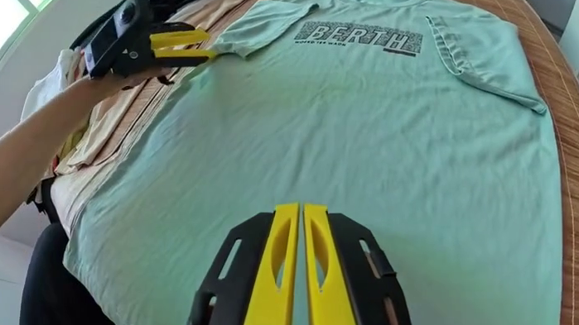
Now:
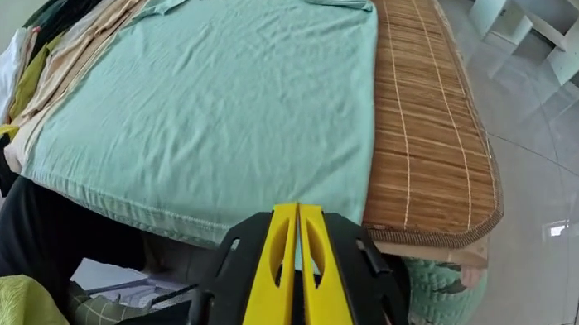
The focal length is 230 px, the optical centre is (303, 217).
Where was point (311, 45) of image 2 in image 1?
[488, 185]
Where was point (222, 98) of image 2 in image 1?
hidden
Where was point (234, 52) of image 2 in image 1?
[377, 177]
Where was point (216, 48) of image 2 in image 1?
[344, 158]
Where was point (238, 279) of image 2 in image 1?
on the gripper
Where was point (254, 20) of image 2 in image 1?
[393, 105]
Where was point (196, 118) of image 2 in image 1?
out of view
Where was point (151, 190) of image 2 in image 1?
out of view
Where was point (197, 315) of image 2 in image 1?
on the gripper
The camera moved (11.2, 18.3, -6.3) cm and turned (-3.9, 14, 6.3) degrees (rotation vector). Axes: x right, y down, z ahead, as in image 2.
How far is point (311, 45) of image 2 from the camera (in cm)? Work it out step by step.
In image 1: (488, 185)
Lens distortion: too large to triangulate
Estimated depth ≈ 27.4 cm
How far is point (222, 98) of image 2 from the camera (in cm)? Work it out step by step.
In image 1: hidden, so can't triangulate
Estimated depth ≈ 23.5 cm
